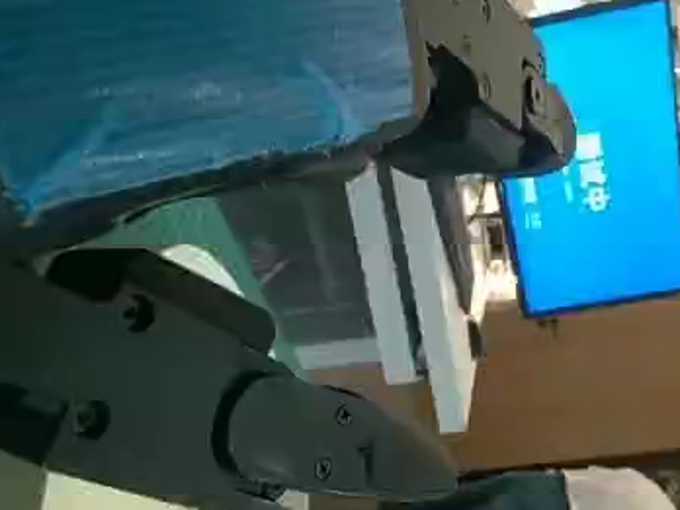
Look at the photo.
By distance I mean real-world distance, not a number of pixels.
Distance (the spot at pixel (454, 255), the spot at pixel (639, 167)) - 0.4 m
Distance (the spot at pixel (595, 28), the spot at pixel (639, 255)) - 0.4 m
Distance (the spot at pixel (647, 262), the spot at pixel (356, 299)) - 0.6 m
